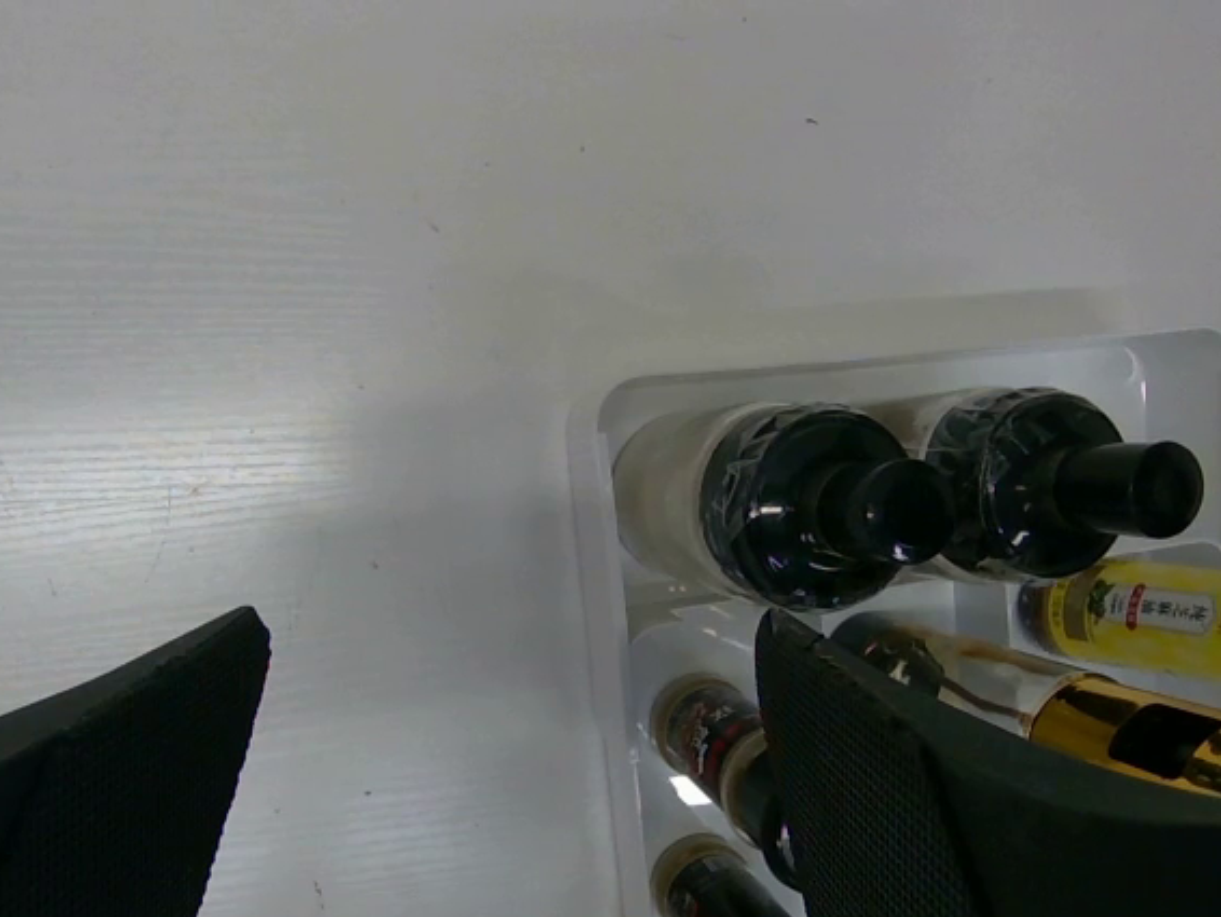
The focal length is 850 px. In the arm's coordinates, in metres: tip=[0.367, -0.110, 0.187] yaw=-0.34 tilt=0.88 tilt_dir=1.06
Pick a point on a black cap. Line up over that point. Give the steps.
Black cap: pixel (1127, 486)
Spot straight below the gripper: (427, 561)
Offset right in the picture ≈ 0.162 m
Offset up in the picture ≈ 0.027 m
Picture right, in the arm's axes = (cos(yaw), sin(yaw)) = (cos(-0.34), sin(-0.34)) = (0.943, -0.333)
Picture up, in the arm's axes = (-sin(yaw), cos(yaw)) = (0.333, 0.943)
Move = offset right × picture right + offset up × picture up = 0.162 × (0.943, -0.333) + 0.027 × (0.333, 0.943) = (0.162, -0.028) m
New position = tip + move = (0.367, -0.110) + (0.162, -0.028) = (0.529, -0.138) m
Distance to move = √(0.162² + (-0.028)²) = 0.164 m
Lined up to begin with (within 0.02 m)? 0.164 ≥ 0.02, so no
